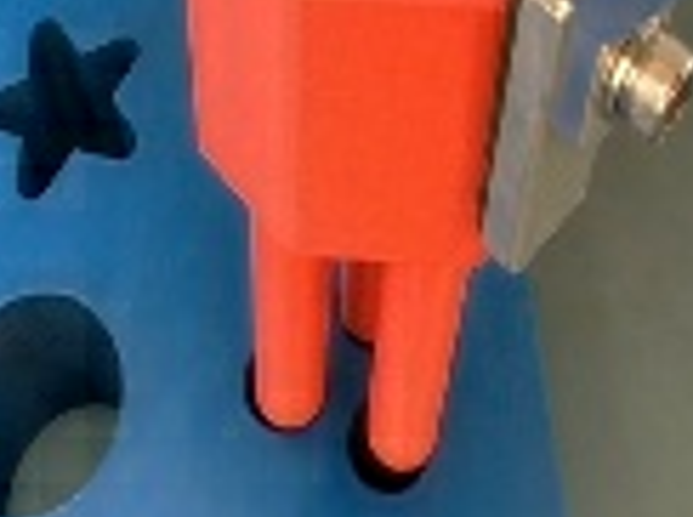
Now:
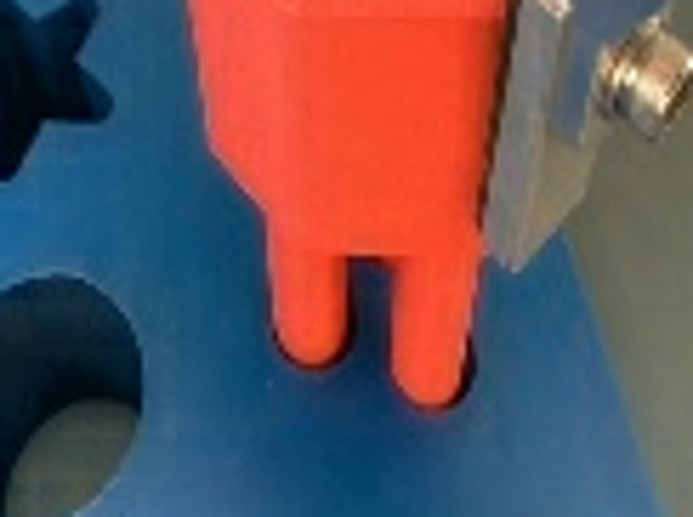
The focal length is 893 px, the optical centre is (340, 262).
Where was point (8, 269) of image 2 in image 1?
[20, 281]
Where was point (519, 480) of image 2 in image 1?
out of view
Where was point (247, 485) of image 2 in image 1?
out of view
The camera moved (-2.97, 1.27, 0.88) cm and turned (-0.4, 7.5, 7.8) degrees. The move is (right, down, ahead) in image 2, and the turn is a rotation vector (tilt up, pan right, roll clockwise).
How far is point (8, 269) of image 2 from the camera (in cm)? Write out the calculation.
Same point in image 1: (20, 281)
Lens distortion: small
Without the rotation = (20, 281) rotated by (0.4, -7.5, -7.8) degrees = (-113, 330)
Parallax in x = -113 - 8 = -121 px
Pixels from centre = -113 - 340 = -453 px
Depth = (focal length * move right - pixels from centre * move ahead) / parallax = (893 * (-2.97) - (-453) * 0.88) / (-121) = (-2652.21 - (-398.64)) / (-121) = -2253.57 / (-121) = 18.6 cm
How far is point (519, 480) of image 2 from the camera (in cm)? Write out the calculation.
Same point in image 1: out of view, so can't triangulate
Depth ≈ 17.3 cm
